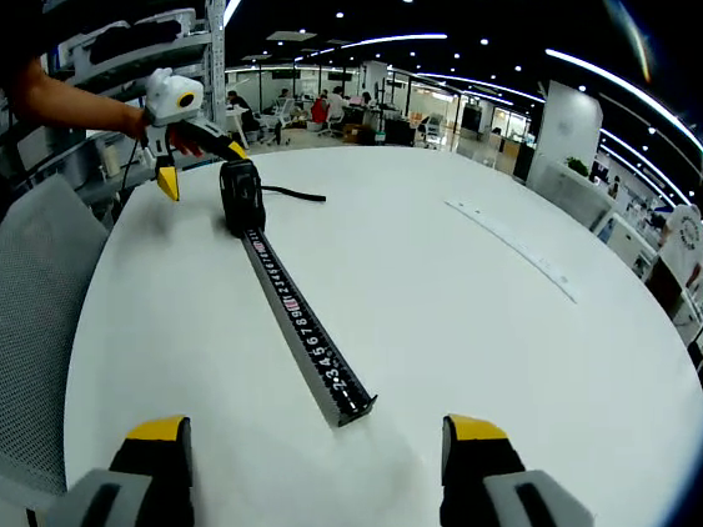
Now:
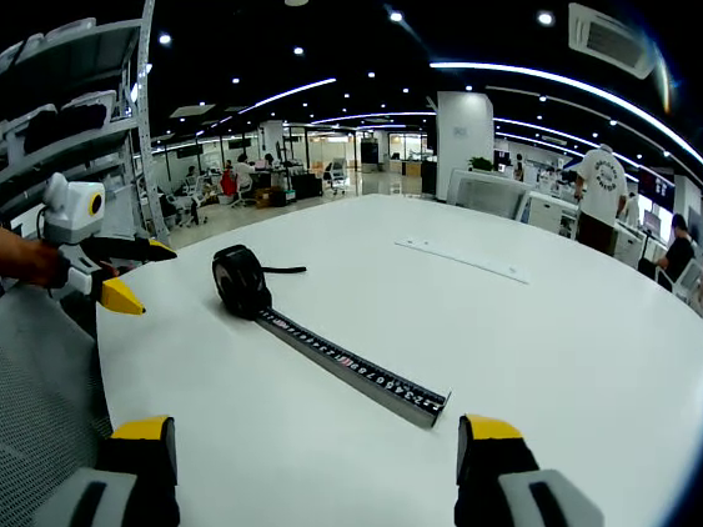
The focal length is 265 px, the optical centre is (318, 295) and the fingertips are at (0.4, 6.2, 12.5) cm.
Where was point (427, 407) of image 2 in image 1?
[343, 400]
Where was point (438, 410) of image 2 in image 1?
[357, 411]
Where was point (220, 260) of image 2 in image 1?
[223, 169]
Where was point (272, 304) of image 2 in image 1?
[265, 225]
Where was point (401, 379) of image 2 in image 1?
[335, 349]
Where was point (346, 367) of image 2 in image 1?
[286, 312]
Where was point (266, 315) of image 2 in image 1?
[252, 235]
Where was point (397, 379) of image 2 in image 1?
[332, 347]
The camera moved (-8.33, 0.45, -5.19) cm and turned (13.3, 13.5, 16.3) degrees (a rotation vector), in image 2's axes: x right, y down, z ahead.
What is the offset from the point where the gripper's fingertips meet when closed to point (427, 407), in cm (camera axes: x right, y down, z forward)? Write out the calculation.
Same point in image 1: (343, 400)
Lens distortion: too large to triangulate
Depth by eye: about 18.3 cm
Right of the camera: about 8.6 cm
Down from the camera: about 8.8 cm
Offset = (right, down, depth) - fingertips = (8.6, 8.8, 18.3) - (0.4, 6.2, 12.5) = (8.2, 2.6, 5.8) cm
If I closed now, would that point be between the fingertips? no
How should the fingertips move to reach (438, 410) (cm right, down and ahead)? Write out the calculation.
Same point in image 1: (357, 411)
Lens distortion: too large to triangulate
Depth by eye: about 18.0 cm
Right of the camera: about 9.5 cm
Down from the camera: about 9.0 cm
Offset = (right, down, depth) - fingertips = (9.5, 9.0, 18.0) - (0.4, 6.2, 12.5) = (9.1, 2.8, 5.5) cm
If I closed now, would that point be between the fingertips? no
